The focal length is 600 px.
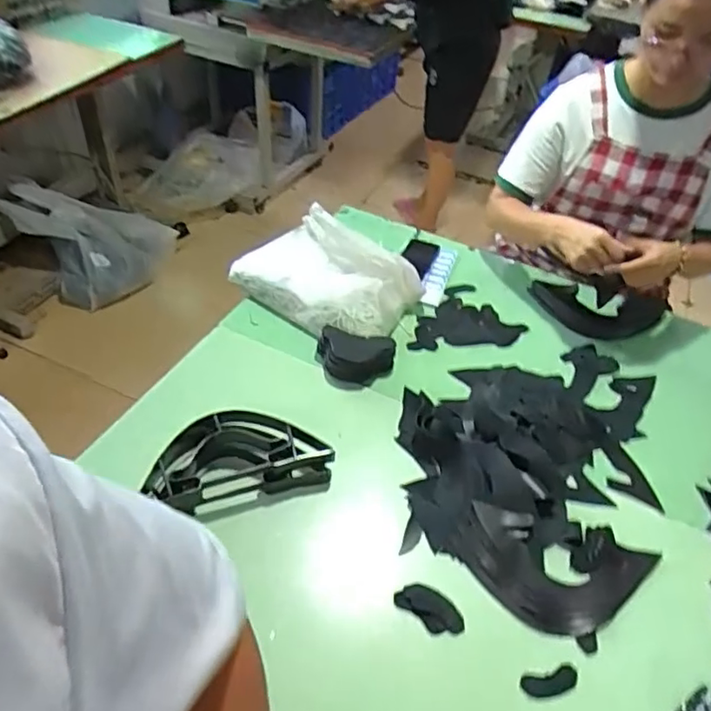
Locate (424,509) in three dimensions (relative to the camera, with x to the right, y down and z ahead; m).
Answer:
(0.100, 0.222, 0.869)

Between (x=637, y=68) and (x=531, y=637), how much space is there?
3.162 ft

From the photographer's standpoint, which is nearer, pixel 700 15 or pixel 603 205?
pixel 700 15

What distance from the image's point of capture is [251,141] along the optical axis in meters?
2.172

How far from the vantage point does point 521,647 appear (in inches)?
29.43

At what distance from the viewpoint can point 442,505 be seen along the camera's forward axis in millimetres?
872

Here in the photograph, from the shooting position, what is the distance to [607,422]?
1035mm

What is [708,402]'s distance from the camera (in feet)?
3.544

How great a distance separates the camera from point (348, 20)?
179.6 cm

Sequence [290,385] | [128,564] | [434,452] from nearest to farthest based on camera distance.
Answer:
[128,564]
[434,452]
[290,385]

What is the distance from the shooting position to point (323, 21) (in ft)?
5.529

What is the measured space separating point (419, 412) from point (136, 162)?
5.461 ft

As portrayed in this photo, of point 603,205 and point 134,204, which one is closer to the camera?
point 603,205

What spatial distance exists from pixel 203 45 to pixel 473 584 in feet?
4.957

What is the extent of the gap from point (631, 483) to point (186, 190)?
1.778m

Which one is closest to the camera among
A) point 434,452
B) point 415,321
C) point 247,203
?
point 434,452

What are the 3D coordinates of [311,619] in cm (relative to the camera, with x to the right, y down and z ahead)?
(-5.5, 33.1, 75.7)

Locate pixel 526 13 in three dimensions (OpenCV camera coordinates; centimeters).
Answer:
(58.1, -116.3, 205.0)

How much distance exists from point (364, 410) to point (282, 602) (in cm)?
33.2

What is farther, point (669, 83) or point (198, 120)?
point (198, 120)

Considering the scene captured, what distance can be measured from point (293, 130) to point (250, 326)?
1.506 m

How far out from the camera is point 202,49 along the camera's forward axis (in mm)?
1630

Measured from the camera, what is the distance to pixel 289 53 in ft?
5.521
